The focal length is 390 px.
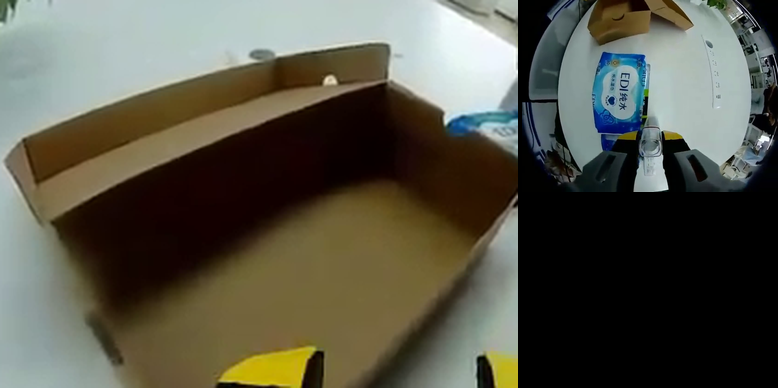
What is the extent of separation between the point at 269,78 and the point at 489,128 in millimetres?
256

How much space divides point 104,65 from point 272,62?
247mm

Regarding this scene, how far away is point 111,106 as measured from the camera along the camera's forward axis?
1.098ft

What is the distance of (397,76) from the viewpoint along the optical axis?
0.528m

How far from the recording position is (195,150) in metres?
0.246

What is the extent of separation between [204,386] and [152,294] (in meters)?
0.073

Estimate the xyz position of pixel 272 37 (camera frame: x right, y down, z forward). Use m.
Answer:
(0.011, -0.245, 0.588)

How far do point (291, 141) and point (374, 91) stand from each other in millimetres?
89

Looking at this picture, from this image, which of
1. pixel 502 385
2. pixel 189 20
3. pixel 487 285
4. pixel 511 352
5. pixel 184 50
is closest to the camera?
pixel 502 385

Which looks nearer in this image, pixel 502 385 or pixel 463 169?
pixel 502 385

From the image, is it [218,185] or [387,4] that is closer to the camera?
[218,185]

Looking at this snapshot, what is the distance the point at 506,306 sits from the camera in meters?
0.251

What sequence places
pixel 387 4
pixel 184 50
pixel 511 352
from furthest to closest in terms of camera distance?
1. pixel 387 4
2. pixel 184 50
3. pixel 511 352

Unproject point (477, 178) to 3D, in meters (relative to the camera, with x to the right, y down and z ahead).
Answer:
(0.172, -0.012, 0.273)

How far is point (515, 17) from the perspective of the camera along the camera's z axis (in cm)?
336.7

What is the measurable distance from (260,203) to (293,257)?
0.052m

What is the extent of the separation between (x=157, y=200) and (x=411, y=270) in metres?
0.189

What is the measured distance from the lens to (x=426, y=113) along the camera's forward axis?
0.958 feet

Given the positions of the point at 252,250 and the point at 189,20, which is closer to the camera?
the point at 252,250

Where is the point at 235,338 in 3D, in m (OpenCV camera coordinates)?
(-0.019, 0.090, 0.236)

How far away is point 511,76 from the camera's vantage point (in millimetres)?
601

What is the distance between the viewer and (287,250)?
29.0 cm

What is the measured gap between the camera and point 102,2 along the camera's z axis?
689 millimetres
